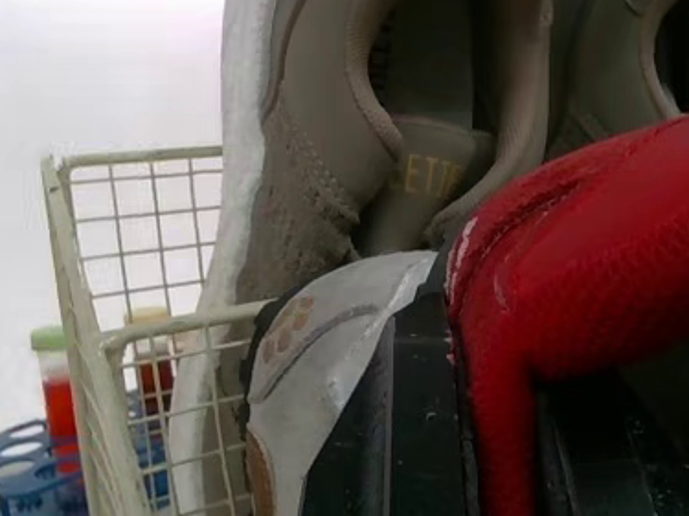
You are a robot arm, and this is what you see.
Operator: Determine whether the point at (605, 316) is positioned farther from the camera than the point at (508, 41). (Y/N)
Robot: N
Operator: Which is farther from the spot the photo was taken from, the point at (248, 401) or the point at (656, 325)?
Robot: point at (248, 401)
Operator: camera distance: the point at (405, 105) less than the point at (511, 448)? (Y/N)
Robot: N
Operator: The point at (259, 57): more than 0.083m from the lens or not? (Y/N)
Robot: Y
